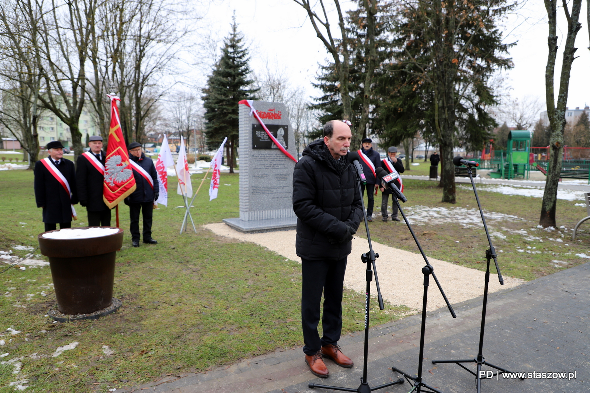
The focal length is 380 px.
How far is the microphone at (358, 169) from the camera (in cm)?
291.0
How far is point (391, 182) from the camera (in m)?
2.80
